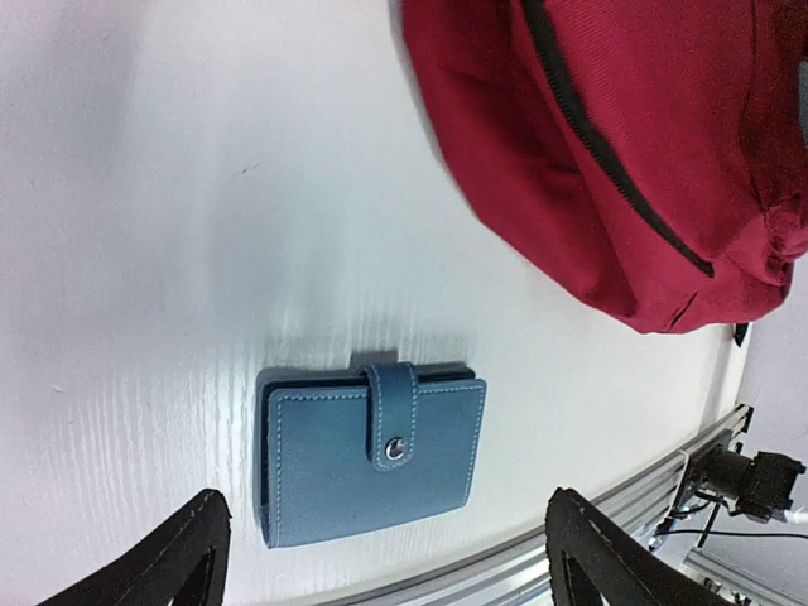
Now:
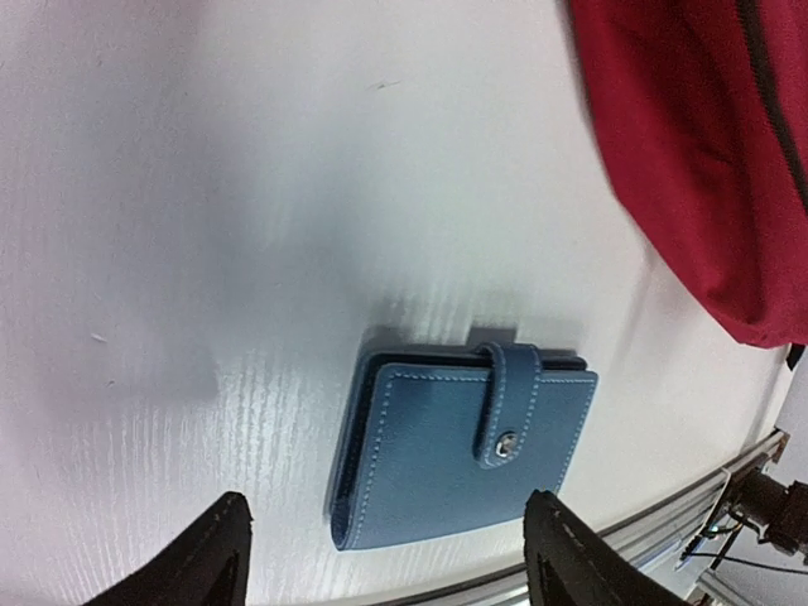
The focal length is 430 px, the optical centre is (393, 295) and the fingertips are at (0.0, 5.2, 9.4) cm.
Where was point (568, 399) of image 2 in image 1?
[457, 405]
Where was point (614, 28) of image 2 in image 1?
[449, 72]
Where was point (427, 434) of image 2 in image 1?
[321, 445]
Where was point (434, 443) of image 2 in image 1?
[329, 452]
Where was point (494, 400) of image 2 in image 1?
[375, 412]
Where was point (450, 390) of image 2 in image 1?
[334, 407]
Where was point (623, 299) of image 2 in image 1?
[509, 310]
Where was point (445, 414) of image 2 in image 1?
[333, 427]
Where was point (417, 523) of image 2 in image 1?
[329, 523]
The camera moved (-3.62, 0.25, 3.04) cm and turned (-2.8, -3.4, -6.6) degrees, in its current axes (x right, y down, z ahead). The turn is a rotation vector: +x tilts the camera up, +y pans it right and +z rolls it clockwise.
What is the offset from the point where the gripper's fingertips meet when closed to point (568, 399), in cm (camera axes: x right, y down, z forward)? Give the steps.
Same point in image 1: (457, 405)
Lens distortion: too large to triangulate
Depth by eye: about 16.3 cm
Right of the camera: about 7.2 cm
Down from the camera: about 4.3 cm
Offset = (right, down, depth) - fingertips = (7.2, 4.3, 16.3) - (0.0, 5.2, 9.4) = (7.2, -0.9, 6.9) cm
If I closed now, would that point be between the fingertips? no
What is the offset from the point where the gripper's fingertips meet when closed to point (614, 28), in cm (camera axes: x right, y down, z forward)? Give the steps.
Same point in image 1: (449, 72)
Lens distortion: too large to triangulate
Depth by eye: about 12.0 cm
Right of the camera: about 8.0 cm
Down from the camera: about -9.6 cm
Offset = (right, down, depth) - fingertips = (8.0, -9.6, 12.0) - (0.0, 5.2, 9.4) = (8.0, -14.8, 2.6) cm
If I closed now, would that point be between the fingertips? no
